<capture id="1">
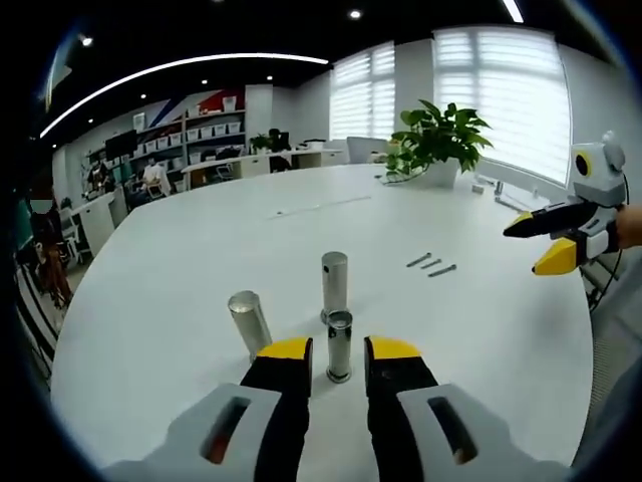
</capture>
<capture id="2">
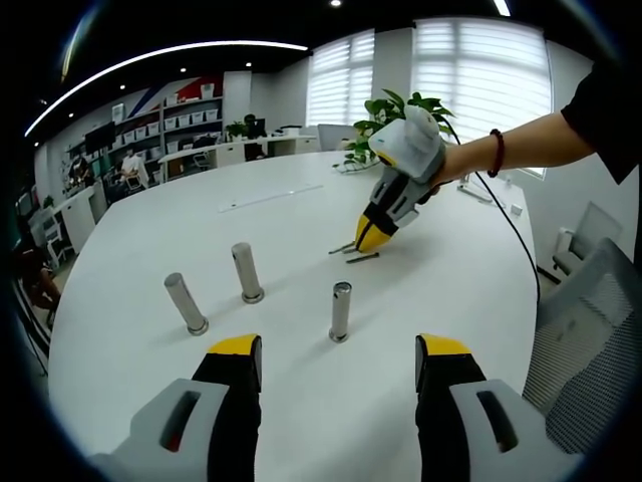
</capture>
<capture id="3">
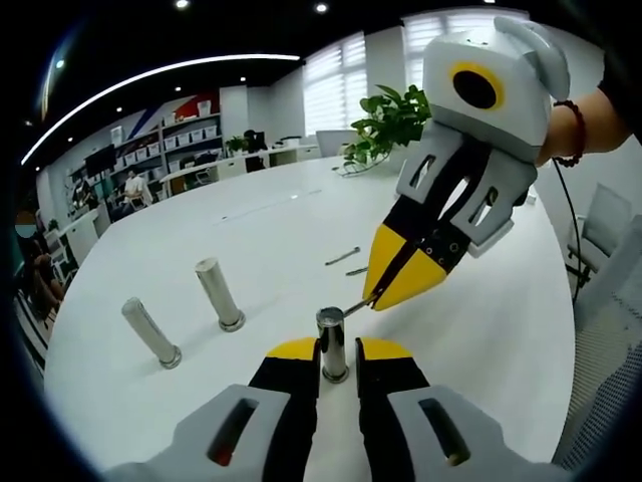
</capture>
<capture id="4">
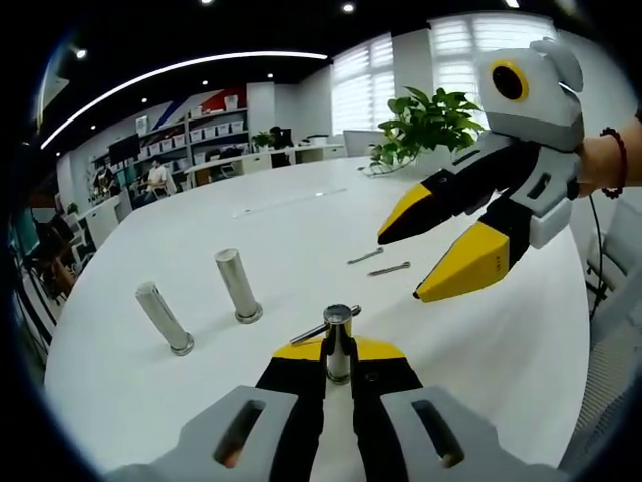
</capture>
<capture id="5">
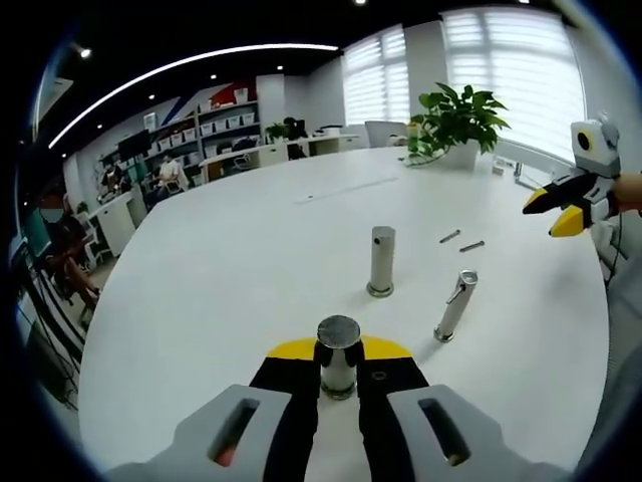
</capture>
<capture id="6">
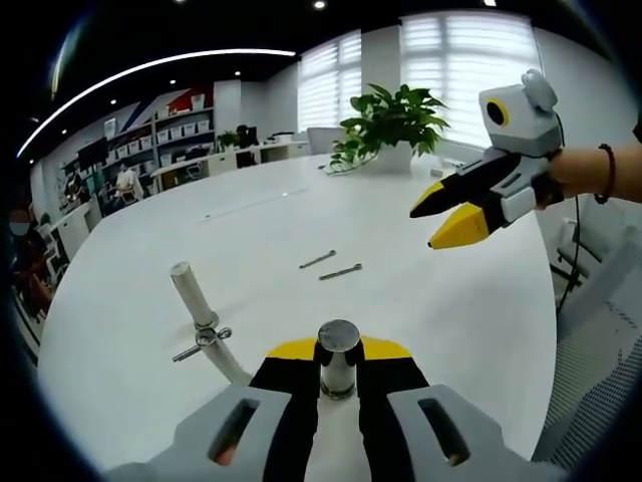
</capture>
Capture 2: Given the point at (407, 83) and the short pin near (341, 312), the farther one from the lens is the point at (407, 83).
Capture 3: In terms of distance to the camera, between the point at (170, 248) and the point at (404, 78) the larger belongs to the point at (404, 78).
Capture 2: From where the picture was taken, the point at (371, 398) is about 13.3 centimeters away.
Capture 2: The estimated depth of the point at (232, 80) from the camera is 365.9 centimeters.
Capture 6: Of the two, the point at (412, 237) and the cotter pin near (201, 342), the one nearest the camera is the cotter pin near (201, 342).
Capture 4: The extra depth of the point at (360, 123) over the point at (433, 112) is 274.7 centimeters.
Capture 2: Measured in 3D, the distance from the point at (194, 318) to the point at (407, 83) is 305.8 centimeters.
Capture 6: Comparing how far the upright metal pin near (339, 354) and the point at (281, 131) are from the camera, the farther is the point at (281, 131).
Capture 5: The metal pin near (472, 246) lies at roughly 24.8 centimeters from the camera.
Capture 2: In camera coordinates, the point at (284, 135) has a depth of 339.6 centimeters.
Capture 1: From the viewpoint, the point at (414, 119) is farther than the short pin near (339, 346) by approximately 60.2 centimeters.
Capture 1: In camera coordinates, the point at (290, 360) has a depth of 8.2 centimeters.
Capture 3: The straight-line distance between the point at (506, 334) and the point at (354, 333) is 14.1 centimeters.
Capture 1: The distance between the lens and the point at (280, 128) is 489.1 centimeters.
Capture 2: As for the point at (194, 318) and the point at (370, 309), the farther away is the point at (370, 309).
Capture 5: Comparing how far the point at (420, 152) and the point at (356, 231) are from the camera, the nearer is the point at (356, 231).
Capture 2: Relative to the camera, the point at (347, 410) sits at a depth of 12.4 centimeters.
